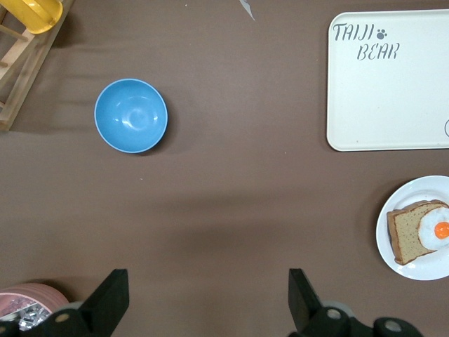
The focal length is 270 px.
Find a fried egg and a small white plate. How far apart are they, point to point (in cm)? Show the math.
Fried egg: at (433, 224), depth ≈ 55.4 cm
Small white plate: at (431, 266), depth ≈ 57.8 cm
Difference across the image ≈ 9.6 cm
Depth difference = 57.8 − 55.4 = 2.4 cm
Straight-line distance = √(difference across the image² + depth difference²) = √(9.6² + 2.4²) = 9.9 cm
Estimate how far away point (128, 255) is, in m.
0.587
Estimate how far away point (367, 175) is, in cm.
56.7
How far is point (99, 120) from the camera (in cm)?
50.6
